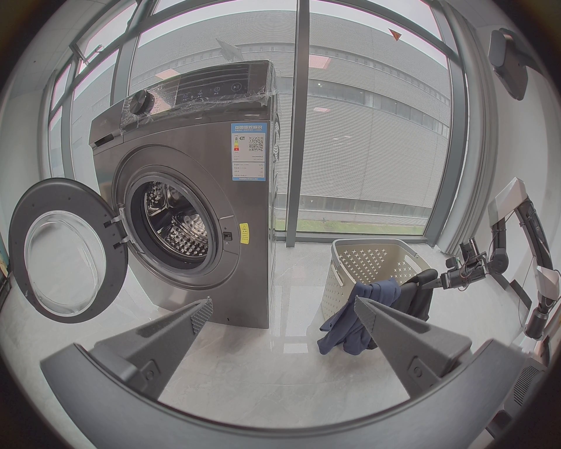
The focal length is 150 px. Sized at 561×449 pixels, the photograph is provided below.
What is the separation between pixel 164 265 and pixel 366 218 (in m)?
1.395

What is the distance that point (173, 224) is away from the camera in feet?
2.036

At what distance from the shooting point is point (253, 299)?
0.457 metres

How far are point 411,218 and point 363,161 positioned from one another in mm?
813

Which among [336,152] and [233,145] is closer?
[233,145]

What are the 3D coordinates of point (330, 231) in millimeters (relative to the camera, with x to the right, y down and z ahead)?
(429, 63, 1259)

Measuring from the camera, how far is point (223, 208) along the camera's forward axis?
1.071ft

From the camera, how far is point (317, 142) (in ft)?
3.115

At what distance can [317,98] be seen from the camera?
0.810 meters

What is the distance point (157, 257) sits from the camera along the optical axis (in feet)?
1.380

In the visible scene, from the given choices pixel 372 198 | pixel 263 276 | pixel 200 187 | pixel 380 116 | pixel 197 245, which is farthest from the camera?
pixel 372 198

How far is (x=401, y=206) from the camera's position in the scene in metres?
1.145

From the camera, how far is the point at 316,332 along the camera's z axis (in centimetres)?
55.8

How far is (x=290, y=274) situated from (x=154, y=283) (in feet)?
2.312

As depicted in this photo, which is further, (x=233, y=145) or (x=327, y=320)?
(x=327, y=320)

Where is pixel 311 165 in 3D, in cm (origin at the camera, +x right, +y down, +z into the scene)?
(22.2, -41.2, 102.5)

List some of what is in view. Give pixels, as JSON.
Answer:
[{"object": "round door", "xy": [65, 251]}]

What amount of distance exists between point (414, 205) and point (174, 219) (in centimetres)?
184.9
